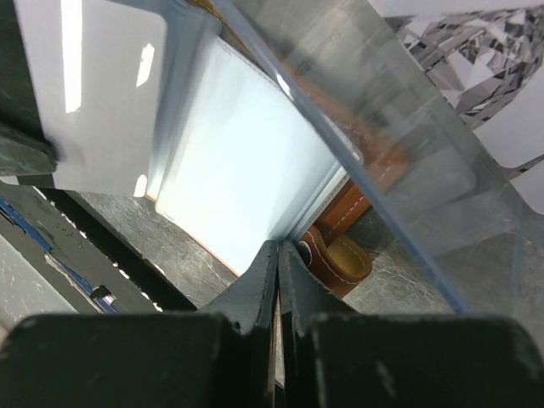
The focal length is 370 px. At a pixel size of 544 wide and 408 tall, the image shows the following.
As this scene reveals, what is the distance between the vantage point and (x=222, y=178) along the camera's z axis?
0.149 m

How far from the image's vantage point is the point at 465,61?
0.075 meters

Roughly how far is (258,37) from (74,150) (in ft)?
0.262

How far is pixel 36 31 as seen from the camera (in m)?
0.104

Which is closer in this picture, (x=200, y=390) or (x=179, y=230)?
(x=200, y=390)

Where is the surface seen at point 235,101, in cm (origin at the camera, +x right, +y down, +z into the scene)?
(-1.3, -3.6, 12.9)

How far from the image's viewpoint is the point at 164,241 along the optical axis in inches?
8.22

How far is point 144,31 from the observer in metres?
0.114

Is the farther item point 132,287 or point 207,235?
point 132,287

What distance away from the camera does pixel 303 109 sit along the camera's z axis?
11.7 cm

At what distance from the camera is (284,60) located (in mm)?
116

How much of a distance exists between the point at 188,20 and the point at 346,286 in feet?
0.345

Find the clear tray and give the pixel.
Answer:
(399, 195)

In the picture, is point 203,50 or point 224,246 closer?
point 203,50

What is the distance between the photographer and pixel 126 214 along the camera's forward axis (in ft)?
0.715

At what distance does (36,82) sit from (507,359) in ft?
0.447

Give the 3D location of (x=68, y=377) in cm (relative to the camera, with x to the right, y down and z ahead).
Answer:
(-1.7, 1.5, 3.1)

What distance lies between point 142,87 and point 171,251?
10.7 cm
